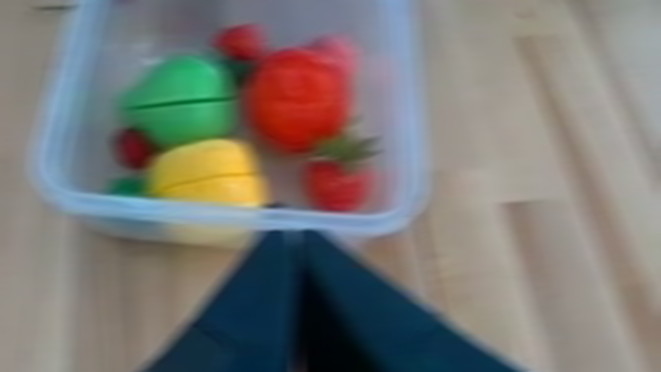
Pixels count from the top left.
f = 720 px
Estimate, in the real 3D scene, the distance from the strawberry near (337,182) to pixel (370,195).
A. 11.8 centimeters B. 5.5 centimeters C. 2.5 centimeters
C. 2.5 centimeters
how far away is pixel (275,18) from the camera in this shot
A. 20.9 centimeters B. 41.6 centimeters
B. 41.6 centimeters
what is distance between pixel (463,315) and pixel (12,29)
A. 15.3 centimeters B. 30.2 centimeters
B. 30.2 centimeters
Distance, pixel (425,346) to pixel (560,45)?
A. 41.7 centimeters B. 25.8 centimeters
A. 41.7 centimeters
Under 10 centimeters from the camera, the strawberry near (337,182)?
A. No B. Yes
A. No
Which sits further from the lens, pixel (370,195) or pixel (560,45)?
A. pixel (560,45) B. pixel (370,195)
A. pixel (560,45)
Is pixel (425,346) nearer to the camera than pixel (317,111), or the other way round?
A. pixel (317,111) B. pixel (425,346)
B. pixel (425,346)
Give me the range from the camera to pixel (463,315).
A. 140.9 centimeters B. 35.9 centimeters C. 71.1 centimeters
B. 35.9 centimeters
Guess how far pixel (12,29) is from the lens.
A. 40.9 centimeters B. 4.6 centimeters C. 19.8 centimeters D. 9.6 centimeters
A. 40.9 centimeters
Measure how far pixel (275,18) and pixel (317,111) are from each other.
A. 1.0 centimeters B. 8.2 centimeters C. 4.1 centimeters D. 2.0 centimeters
B. 8.2 centimeters
